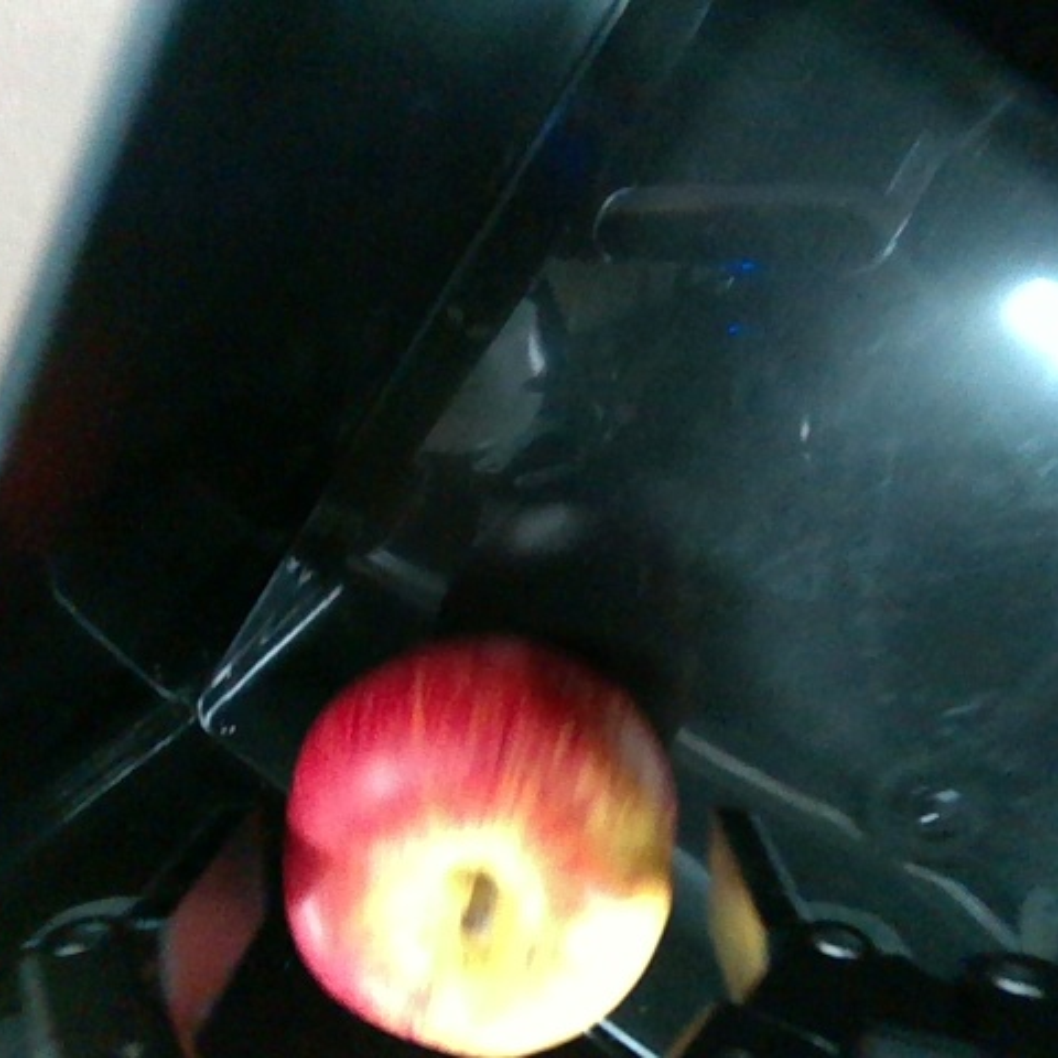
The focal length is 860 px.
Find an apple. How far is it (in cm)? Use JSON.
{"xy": [483, 805], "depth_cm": 14.1}
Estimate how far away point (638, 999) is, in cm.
21.8
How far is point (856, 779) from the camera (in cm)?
18.5
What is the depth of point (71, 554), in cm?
11.8
